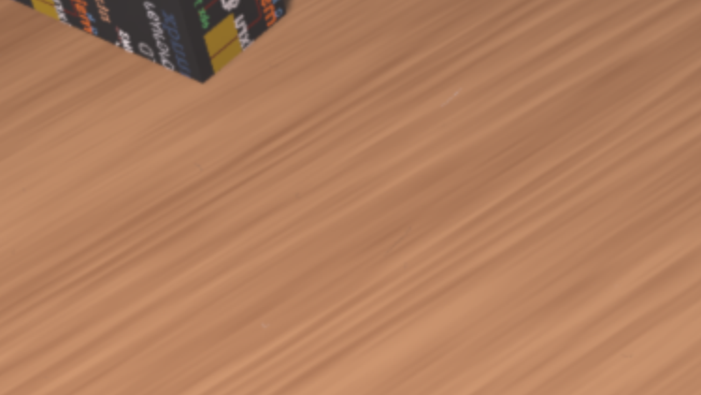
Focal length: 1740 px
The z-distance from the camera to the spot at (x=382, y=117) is 0.76 m.
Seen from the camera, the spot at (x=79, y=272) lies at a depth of 0.72 m.
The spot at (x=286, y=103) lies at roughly 0.78 m from the camera.
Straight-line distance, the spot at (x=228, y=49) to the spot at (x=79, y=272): 0.14 m.
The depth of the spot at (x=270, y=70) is 0.80 m.
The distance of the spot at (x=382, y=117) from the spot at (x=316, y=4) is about 0.09 m.
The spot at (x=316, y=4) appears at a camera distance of 0.83 m.
